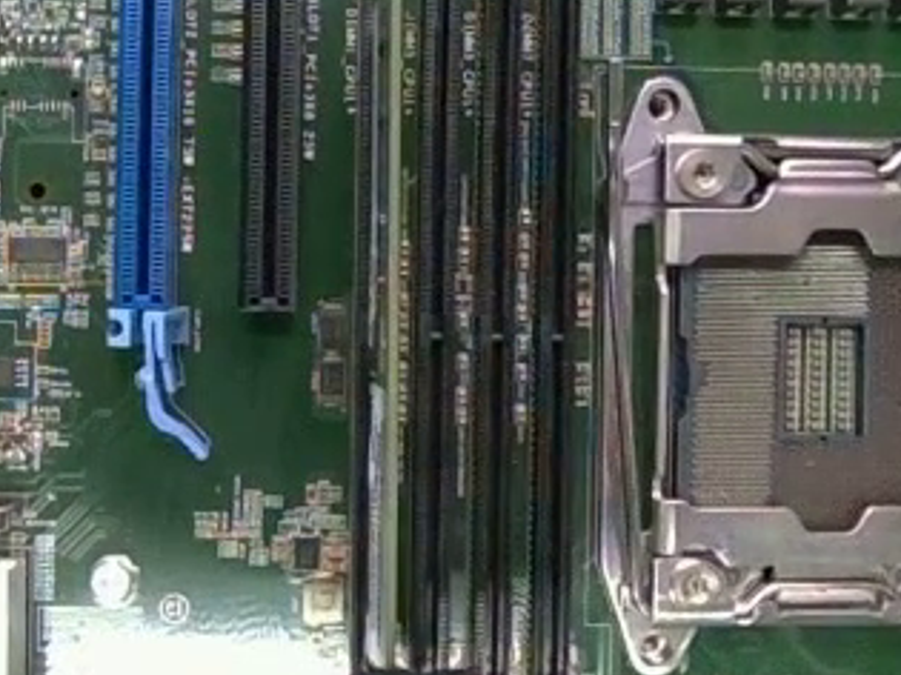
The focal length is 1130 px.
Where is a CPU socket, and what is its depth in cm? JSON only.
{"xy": [822, 401], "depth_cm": 19.4}
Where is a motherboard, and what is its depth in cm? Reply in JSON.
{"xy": [213, 155], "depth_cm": 19.3}
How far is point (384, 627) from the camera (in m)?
0.188
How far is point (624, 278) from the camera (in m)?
0.193
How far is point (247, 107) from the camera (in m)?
0.188
